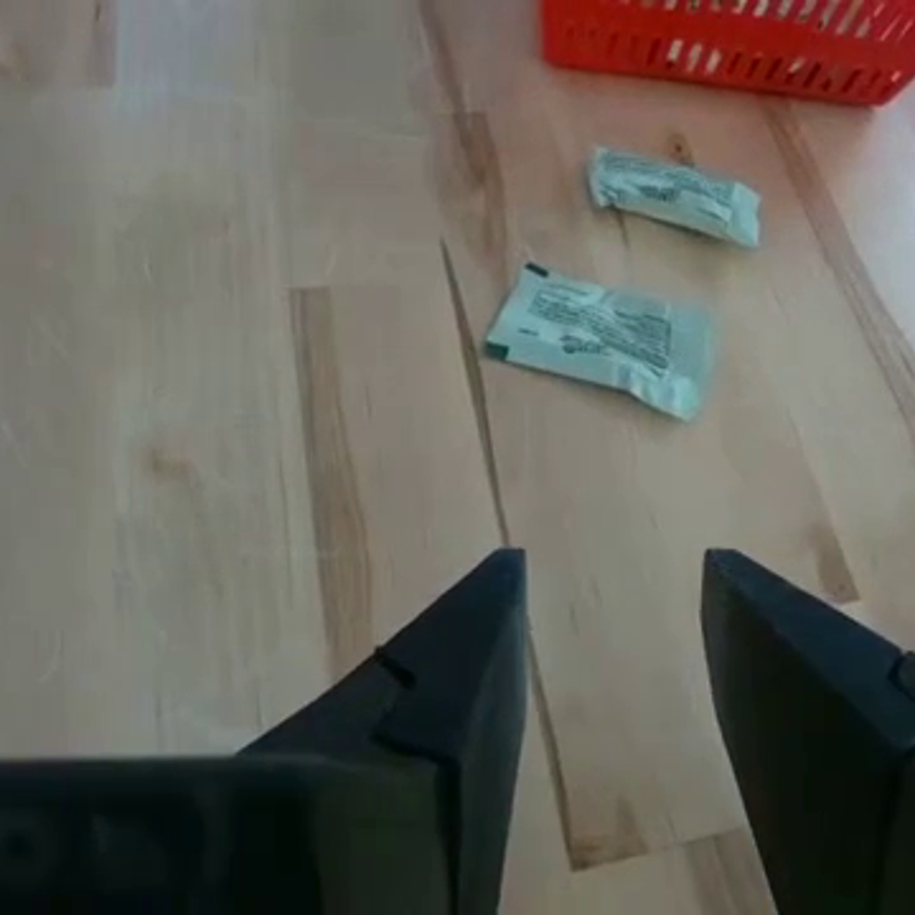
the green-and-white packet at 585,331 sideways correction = 0.2 centimetres left
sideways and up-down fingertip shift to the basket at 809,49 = 7.2 centimetres right and 8.4 centimetres up
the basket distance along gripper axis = 20.0 centimetres
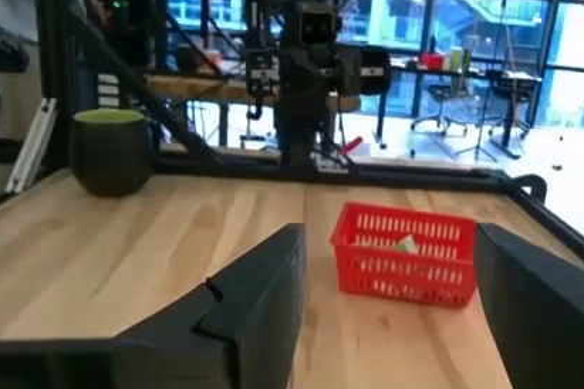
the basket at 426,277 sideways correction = 5.4 centimetres right
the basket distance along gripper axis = 27.1 centimetres
